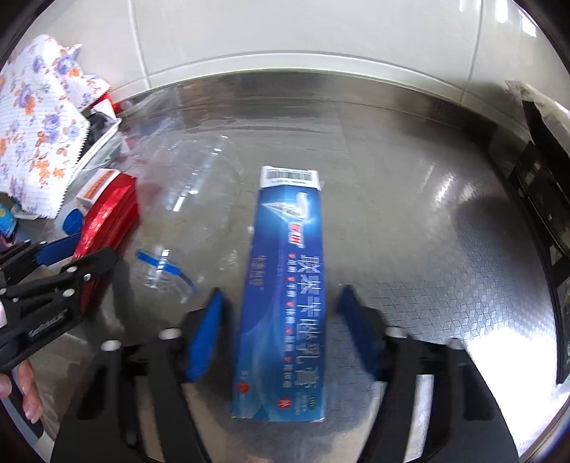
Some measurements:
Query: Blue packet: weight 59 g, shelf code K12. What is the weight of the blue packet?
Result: 59 g
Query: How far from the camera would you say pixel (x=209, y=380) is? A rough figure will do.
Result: 10 cm
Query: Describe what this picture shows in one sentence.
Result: A long blue packet lies in a shiny metal basin between two blurry dark gripper fingers, with a clear plastic item, a red pack, a patterned cloth and a black mechanical gripper with part of a hand near it on the left.
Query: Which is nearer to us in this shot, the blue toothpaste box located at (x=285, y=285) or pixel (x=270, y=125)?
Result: the blue toothpaste box located at (x=285, y=285)
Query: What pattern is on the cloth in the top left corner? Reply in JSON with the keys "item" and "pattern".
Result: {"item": "cloth", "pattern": "small purple and orange floral-like print on white"}
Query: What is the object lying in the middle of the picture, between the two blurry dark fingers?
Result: It is a long, narrow blue packet with white printing on it.
